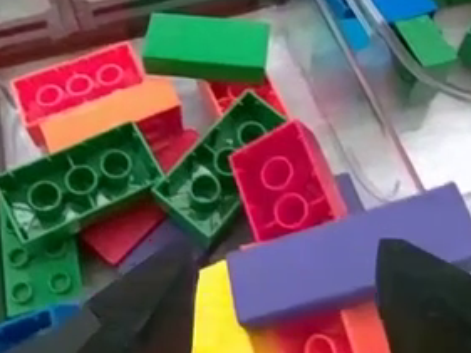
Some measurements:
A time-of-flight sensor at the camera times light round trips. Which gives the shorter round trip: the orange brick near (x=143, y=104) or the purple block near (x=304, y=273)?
the purple block
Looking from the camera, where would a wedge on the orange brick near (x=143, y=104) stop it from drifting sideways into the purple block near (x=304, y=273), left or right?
right
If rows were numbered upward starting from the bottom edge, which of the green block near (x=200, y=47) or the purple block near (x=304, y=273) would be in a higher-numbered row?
the green block
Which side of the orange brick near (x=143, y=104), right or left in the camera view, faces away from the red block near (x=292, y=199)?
left
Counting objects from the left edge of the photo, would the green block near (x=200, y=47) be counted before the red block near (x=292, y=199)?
yes
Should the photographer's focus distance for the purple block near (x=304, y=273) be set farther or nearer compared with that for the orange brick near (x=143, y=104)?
nearer
